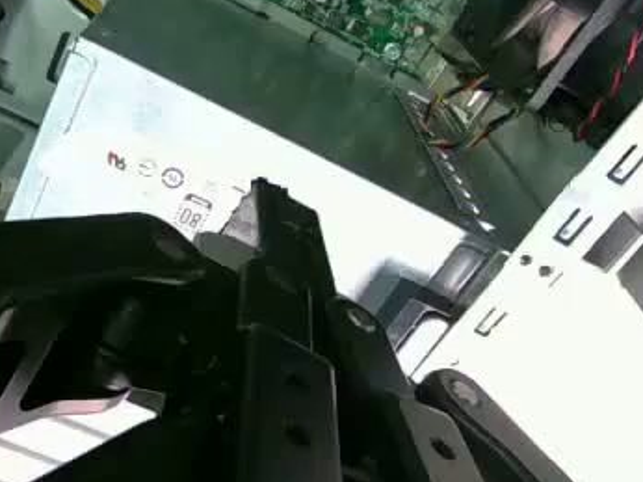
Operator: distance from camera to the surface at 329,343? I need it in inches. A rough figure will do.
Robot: The surface at 329,343 sits about 5 inches away.
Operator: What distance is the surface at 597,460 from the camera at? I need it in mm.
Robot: 510 millimeters, roughly.
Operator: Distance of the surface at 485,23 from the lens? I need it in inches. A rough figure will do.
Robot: Close to 11 inches.
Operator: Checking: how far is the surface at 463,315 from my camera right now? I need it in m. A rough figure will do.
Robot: I'd say 0.23 meters.
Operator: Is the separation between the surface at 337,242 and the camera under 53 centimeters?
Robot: yes
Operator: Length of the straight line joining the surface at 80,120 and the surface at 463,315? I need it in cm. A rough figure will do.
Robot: 13 centimeters or so.
